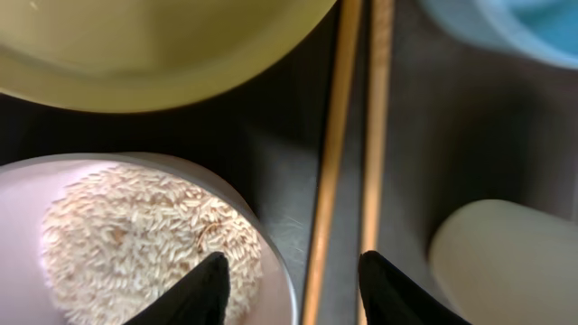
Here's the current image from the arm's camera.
Moving straight along its axis, the tool tip reaches the level of the white bowl at <272, 263> after 1.1 inches.
From the wrist cam's viewpoint, getting the tool on the chopsticks at <336, 131> means going up.
The cup at <506, 263> is positioned to the gripper's right.
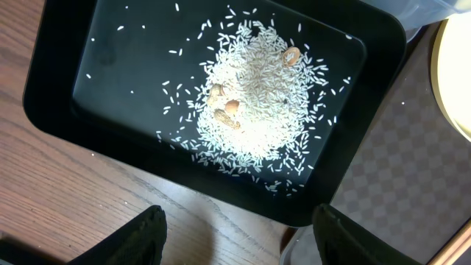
Moving straight along its axis, the tool tip reaches the level of the black tray at <59, 87> after 5.6 inches.
From the wrist cam's viewpoint, getting the tool on the black tray at <59, 87> means going up.
The black tray at <59, 87> is positioned to the gripper's left.
